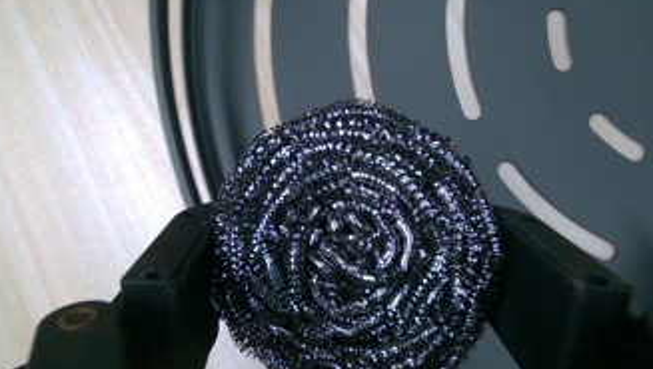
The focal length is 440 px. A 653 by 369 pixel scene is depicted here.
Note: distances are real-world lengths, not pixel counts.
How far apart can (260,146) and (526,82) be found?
0.140 meters

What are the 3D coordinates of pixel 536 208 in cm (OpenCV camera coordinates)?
(8.4, 1.0, 17.8)

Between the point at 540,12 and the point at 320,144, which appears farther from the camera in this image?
the point at 540,12

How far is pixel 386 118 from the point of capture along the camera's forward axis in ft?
0.266

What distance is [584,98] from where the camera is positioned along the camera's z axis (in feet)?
0.589

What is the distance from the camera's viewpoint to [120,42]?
18.9 centimetres

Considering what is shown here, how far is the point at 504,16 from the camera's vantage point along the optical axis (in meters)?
0.183

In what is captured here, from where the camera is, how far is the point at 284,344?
0.261 feet

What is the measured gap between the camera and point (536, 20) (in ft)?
0.598

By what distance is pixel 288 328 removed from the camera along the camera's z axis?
7.9cm

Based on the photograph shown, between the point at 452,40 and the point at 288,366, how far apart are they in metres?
0.151

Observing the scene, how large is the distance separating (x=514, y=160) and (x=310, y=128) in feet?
0.415

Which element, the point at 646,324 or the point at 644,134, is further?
the point at 644,134

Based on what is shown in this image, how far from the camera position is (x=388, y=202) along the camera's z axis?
7.8cm

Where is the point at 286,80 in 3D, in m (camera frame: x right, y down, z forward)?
(-0.017, -0.044, 0.184)

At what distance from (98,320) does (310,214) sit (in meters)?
0.038

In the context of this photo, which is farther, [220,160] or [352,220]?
[220,160]

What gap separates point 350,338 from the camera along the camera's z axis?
0.078 m

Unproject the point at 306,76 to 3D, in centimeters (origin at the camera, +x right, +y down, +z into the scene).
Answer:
(-0.9, -4.5, 18.4)

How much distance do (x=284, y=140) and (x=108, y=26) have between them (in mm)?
153
